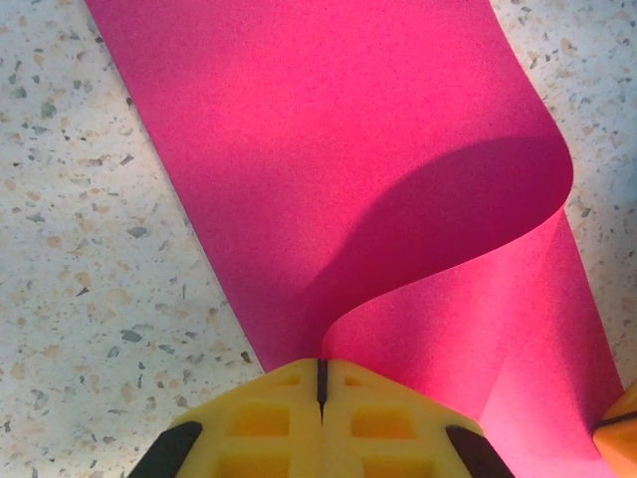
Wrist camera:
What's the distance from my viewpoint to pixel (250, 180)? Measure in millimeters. That's 96 millimeters.
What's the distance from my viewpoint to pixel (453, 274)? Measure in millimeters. That's 103 millimeters.
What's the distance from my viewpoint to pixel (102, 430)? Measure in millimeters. That's 98 millimeters.
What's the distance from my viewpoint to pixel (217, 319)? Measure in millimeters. That's 100 millimeters.
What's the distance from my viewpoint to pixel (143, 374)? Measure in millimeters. That's 99 millimeters.
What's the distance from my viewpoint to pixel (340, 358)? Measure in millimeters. That's 100 millimeters.
